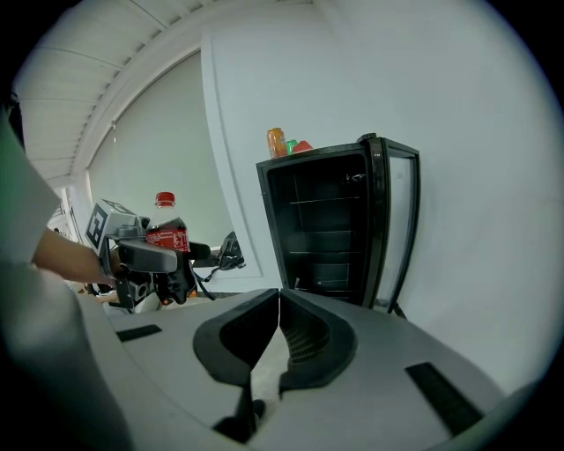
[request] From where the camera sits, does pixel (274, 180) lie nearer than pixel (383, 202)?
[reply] no
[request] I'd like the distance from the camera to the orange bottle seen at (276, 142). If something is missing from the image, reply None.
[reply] approximately 43cm
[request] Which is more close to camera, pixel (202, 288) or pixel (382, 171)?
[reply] pixel (382, 171)
